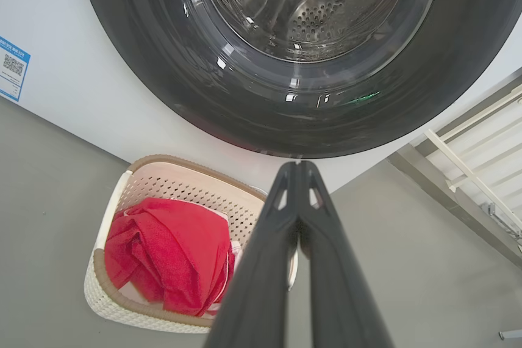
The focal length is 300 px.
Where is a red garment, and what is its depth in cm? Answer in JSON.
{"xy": [168, 249], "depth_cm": 43.7}
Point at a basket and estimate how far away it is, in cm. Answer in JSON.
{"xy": [166, 177], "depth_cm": 48.2}
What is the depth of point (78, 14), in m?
0.356
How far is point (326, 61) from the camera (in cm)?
43.0
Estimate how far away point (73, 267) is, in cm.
41.3
